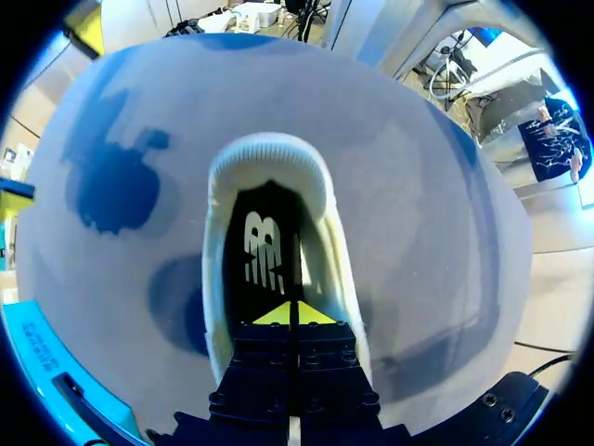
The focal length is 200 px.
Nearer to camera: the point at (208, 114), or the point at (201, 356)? Looks like the point at (201, 356).
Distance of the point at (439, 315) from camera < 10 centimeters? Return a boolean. false
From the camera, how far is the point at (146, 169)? 16.3 centimeters.
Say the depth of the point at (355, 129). Its depth is about 20.0 centimeters.
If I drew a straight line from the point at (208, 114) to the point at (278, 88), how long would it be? Straight line: 8.9 centimeters.
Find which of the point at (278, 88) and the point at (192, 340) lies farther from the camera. The point at (278, 88) is deeper.
